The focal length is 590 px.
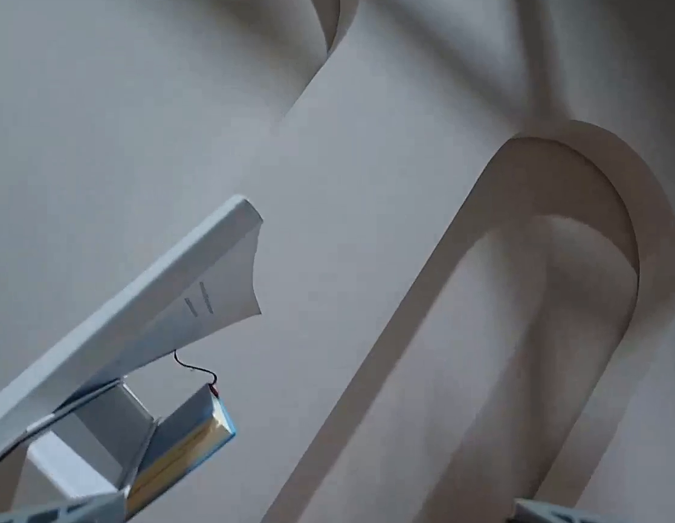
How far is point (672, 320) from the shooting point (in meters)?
1.76

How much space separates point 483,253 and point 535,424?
0.56 meters

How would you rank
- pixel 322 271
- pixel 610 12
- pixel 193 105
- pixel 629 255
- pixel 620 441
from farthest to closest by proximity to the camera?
1. pixel 629 255
2. pixel 610 12
3. pixel 620 441
4. pixel 193 105
5. pixel 322 271

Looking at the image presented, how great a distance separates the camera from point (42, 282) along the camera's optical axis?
1396mm

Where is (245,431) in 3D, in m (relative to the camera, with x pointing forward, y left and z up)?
(1.326, 0.214, -0.388)

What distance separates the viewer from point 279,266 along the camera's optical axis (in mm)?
1392

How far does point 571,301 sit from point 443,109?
0.77m

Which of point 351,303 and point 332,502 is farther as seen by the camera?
point 332,502

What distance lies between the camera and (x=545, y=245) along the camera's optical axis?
1.87 meters

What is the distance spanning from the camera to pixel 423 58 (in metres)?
1.56

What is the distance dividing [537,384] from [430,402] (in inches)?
14.81

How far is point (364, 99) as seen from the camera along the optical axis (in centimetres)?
150.0

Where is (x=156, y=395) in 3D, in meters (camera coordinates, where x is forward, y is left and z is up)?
(1.273, 0.403, -0.291)

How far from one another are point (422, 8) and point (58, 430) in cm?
158.1

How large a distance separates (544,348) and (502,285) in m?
0.25

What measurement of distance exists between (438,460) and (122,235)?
1.09m

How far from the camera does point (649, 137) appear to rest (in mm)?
1788

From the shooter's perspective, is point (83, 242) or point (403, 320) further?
point (403, 320)

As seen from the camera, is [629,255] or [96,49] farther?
[629,255]

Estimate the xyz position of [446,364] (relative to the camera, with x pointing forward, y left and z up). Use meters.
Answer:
(1.723, -0.327, -0.298)

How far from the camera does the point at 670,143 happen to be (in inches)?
71.48

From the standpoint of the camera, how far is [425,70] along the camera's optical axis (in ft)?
5.12

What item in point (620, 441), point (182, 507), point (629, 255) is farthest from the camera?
point (629, 255)
